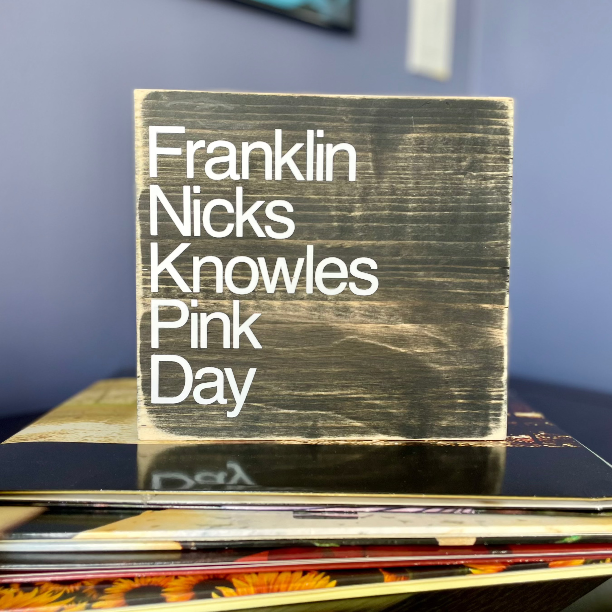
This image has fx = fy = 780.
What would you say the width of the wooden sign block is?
182 mm
